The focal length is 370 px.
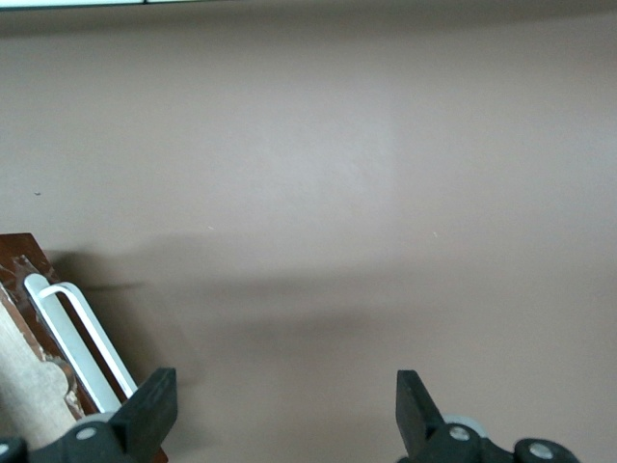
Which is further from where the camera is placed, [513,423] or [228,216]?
[513,423]

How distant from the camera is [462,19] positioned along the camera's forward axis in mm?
525

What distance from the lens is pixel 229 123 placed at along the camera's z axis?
0.542 m

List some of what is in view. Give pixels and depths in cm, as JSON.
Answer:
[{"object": "white handle", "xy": [79, 342], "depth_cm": 41.7}]

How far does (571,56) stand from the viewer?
1.743 feet

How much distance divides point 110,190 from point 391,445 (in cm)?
59.3

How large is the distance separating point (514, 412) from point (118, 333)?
2.101 feet

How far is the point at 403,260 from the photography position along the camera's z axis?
22.30 inches

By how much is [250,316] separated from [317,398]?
17.1 cm

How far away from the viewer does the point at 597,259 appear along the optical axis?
1.859ft

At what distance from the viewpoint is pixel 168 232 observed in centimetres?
56.1

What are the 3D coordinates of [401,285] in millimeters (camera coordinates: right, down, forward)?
(138, 74, 571)

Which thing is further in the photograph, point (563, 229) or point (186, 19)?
point (563, 229)

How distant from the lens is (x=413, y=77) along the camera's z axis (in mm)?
534

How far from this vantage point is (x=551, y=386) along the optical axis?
1.938 feet

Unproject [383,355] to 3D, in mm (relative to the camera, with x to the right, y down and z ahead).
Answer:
(113, 186, 584)

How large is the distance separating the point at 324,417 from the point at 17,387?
410 mm

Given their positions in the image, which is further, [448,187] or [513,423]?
[513,423]
